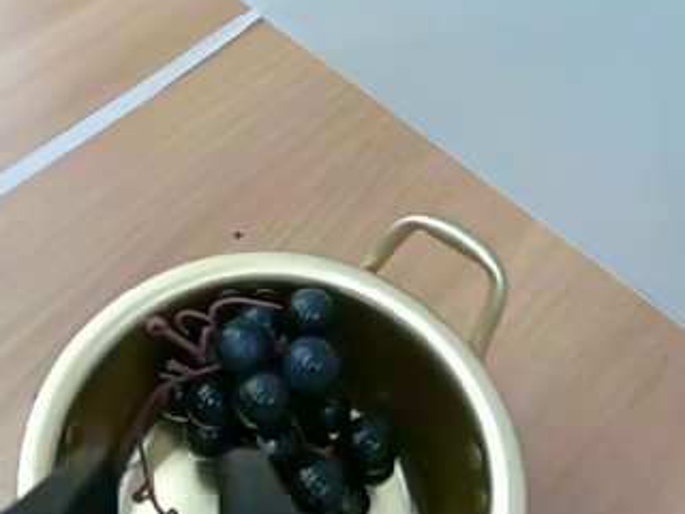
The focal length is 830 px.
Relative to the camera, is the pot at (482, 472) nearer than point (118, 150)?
yes
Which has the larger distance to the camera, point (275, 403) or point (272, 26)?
point (272, 26)
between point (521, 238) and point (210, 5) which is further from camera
point (210, 5)
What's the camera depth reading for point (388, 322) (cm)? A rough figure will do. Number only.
30
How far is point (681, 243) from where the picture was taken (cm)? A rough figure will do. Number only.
37
